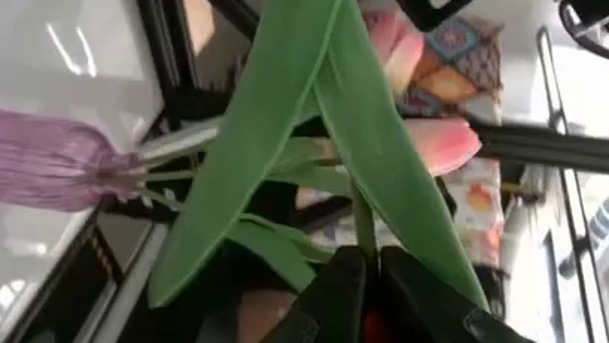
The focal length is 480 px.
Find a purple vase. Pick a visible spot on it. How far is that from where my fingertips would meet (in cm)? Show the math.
Where the fingertips would meet: at (372, 271), depth ≈ 11.0 cm
Purple vase: at (3, 157), depth ≈ 29.8 cm
Forward = object depth - fingertip depth = 29.8 - 11.0 = 18.8 cm
Right of the fingertips ≈ -21.3 cm
Down from the fingertips ≈ -3.7 cm
Straight-line distance = √(forward² + right² + down²) = √(18.8² + (-21.3)² + (-3.7)²) = 28.6 cm
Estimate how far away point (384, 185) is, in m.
0.115
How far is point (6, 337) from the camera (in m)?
0.395
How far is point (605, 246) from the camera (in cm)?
343.9
